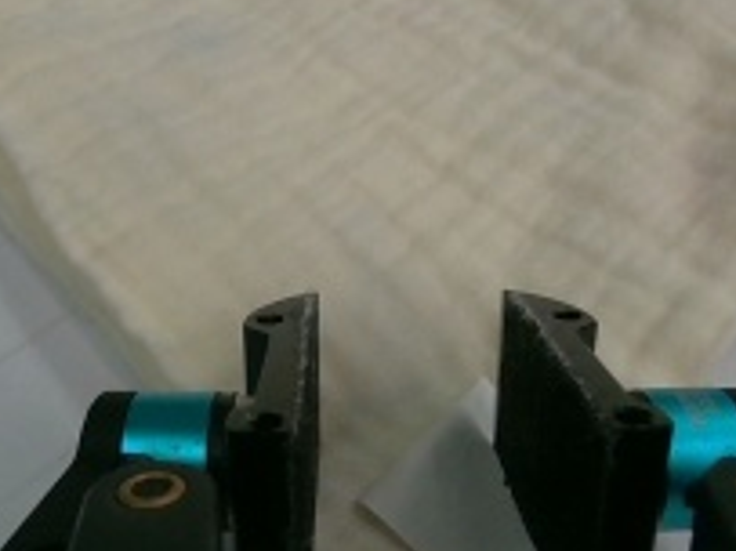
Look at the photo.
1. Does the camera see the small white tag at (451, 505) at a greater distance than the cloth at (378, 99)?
no
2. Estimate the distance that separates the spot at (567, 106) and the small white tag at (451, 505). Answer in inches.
3.3 inches
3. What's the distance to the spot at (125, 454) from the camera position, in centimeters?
7.7 centimeters
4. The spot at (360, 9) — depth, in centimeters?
17.0 centimeters
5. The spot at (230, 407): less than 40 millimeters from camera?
no
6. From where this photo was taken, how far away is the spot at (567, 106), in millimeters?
150 millimeters
